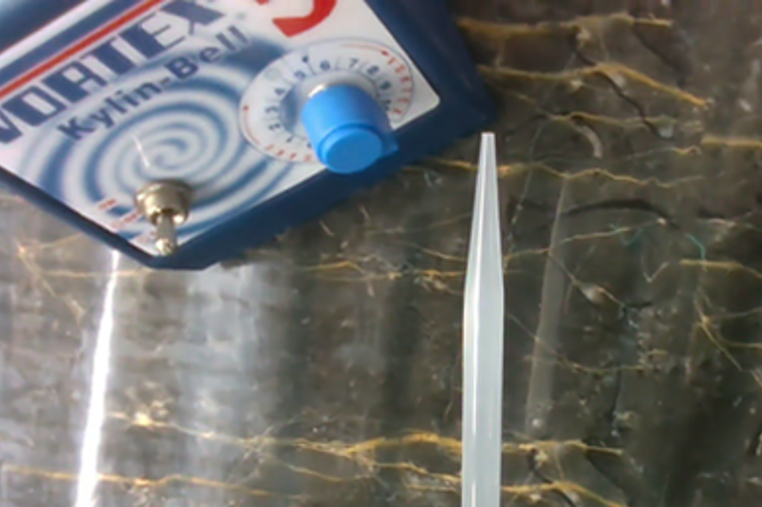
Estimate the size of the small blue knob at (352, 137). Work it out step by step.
Real span ≈ 2.3 cm
Edge pixels: (331, 88), (365, 168)
Span in the image = √((365 - 331)² + (168 - 88)²) = 87 px
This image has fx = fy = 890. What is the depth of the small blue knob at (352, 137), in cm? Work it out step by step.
Distance from the camera = focal length × real span / span in the image = 890 × 2.3 / 87 = 23.5 cm
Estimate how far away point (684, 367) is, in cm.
31.3
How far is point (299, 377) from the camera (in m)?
0.336
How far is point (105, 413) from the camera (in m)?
0.350
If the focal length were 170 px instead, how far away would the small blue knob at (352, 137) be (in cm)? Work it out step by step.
Distance from the camera = focal length × real span / span in the image = 170 × 2.3 / 87 = 4.5 cm
